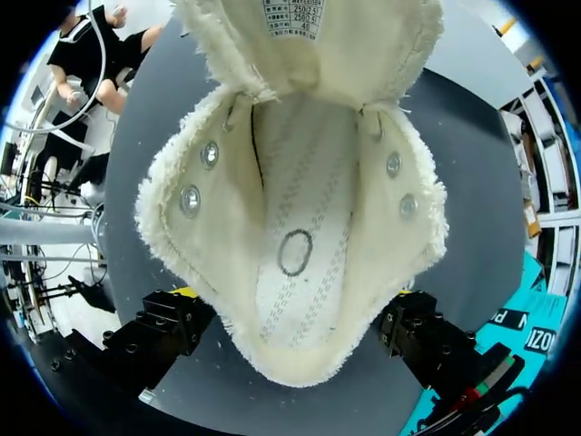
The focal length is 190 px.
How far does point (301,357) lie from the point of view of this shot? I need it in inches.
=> 4.5 in.
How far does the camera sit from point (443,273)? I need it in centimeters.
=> The depth is 14.1 cm.
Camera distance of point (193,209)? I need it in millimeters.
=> The depth is 58 mm.
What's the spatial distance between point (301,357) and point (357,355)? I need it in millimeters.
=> 60 mm
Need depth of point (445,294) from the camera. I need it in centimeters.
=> Roughly 14.0 cm from the viewpoint.
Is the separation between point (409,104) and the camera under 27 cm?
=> yes
